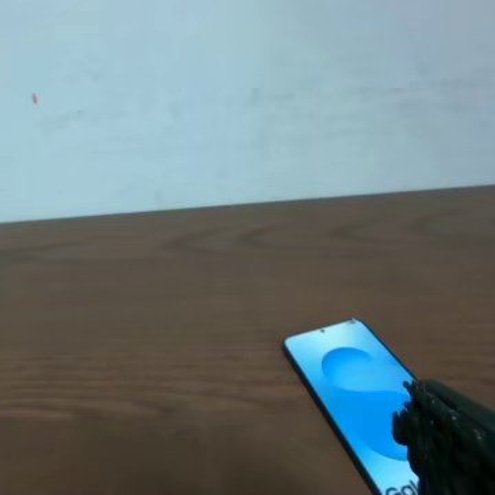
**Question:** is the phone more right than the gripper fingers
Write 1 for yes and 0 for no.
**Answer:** 1

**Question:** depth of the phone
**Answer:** 33.6 cm.

